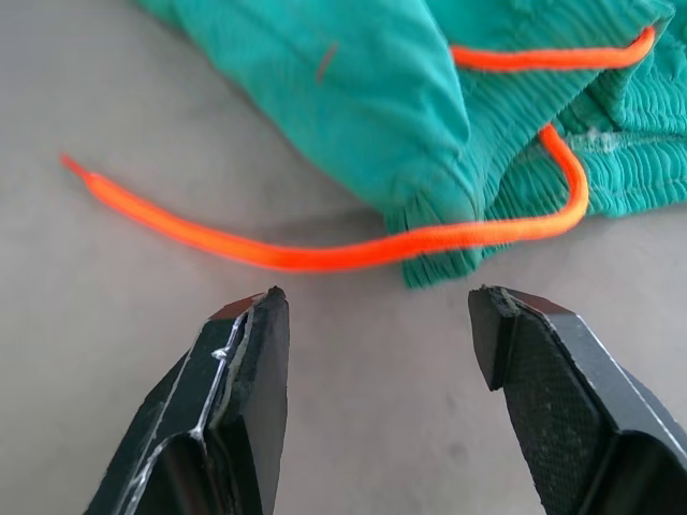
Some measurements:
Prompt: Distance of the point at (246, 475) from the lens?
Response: Roughly 6.3 centimetres.

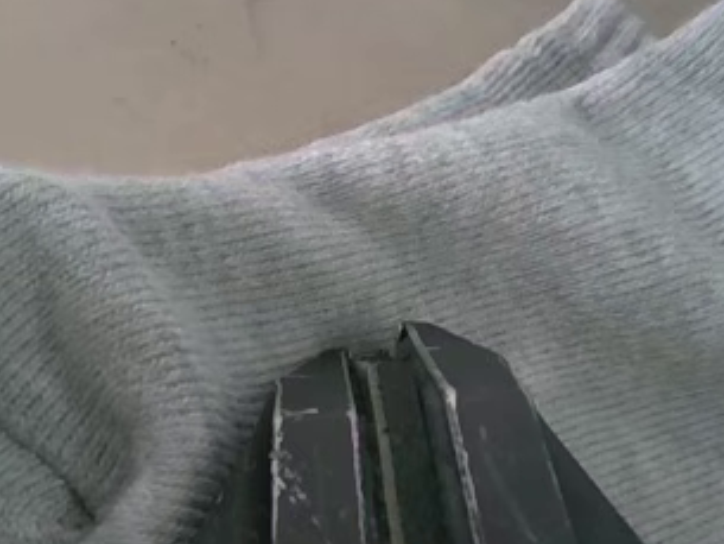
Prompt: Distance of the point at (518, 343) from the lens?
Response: Roughly 10.0 centimetres.

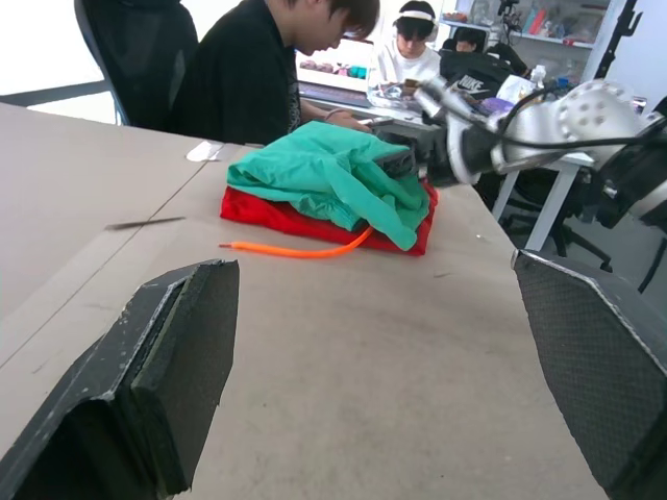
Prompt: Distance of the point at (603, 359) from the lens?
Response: Roughly 6.7 centimetres.

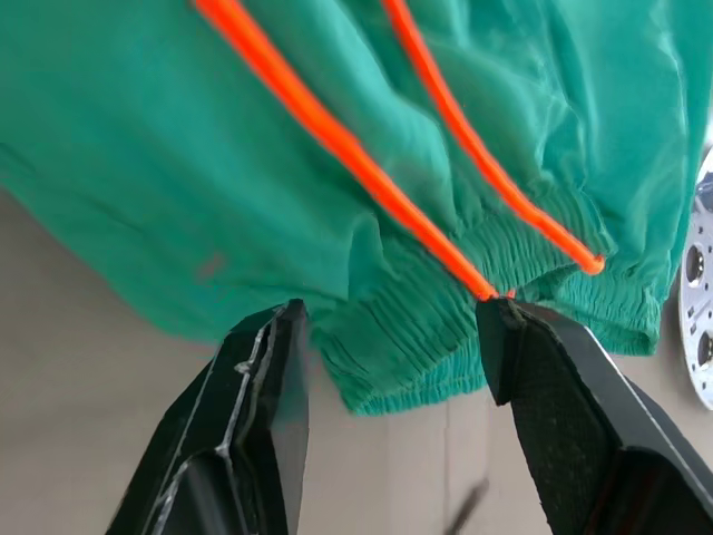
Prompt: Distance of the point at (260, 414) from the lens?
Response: Roughly 6.0 centimetres.

